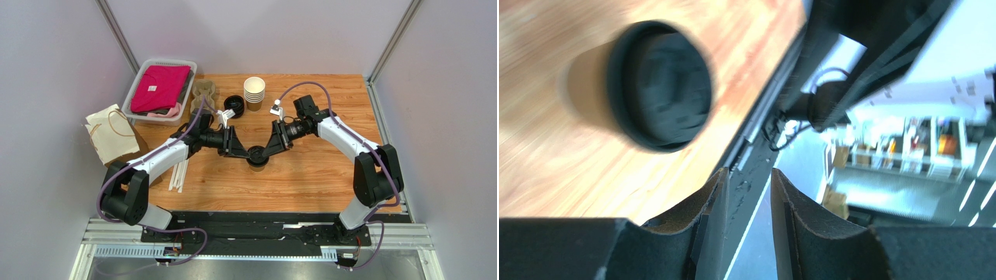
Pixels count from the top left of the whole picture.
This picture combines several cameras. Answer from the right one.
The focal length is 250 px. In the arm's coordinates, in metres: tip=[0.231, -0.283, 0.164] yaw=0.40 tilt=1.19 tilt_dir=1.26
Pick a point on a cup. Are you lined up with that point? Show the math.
Cup: pixel (652, 86)
Spot straight below the gripper: (604, 153)
Error right in the picture ≈ -0.027 m, after correcting for the viewing angle (in raw pixels, the point is right of the landing spot)
Error up in the picture ≈ 0.051 m
Picture right, in the arm's axes = (cos(yaw), sin(yaw)) = (cos(0.40), sin(0.40)) = (0.921, 0.389)
Picture up, in the arm's axes = (-sin(yaw), cos(yaw)) = (-0.389, 0.921)
Move = error right × picture right + error up × picture up = -0.027 × (0.921, 0.389) + 0.051 × (-0.389, 0.921) = (-0.045, 0.036) m
New position = tip + move = (0.231, -0.283) + (-0.045, 0.036) = (0.186, -0.247) m
Distance to move = √((-0.045)² + 0.036²) = 0.058 m
Lined up (within 0.02 m)? 0.058 ≥ 0.02, so no
